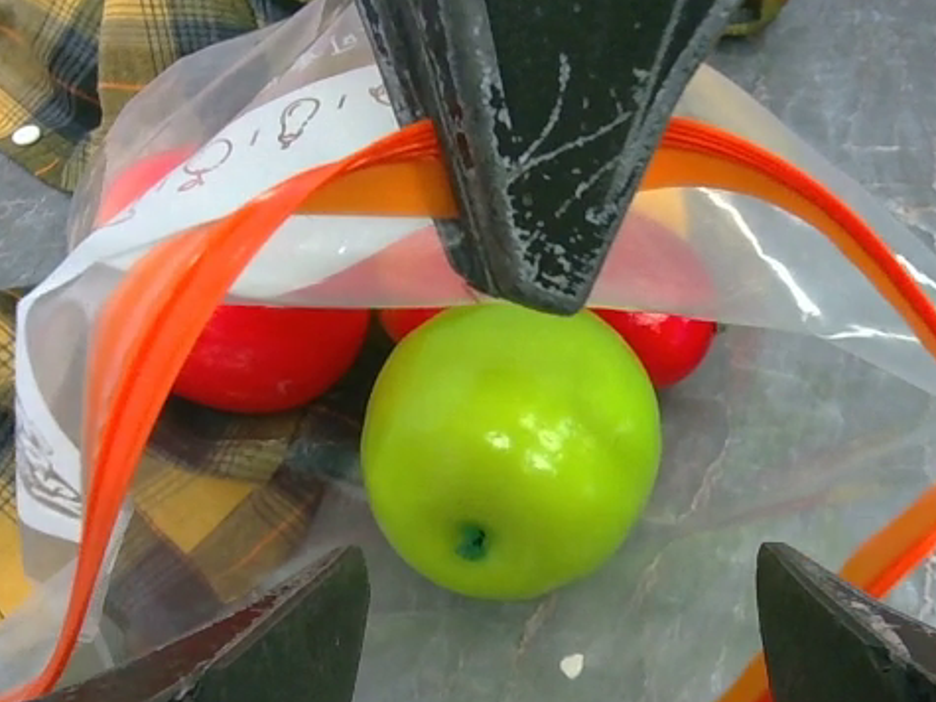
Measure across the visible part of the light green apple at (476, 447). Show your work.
Actual span ≈ 7.3 cm
Edges: (364, 434), (657, 469)
Span in pixels = √((657 − 364)² + (469 − 434)²) = 295 px
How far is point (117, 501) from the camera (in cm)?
7.6
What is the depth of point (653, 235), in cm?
13.1
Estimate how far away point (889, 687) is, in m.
0.087
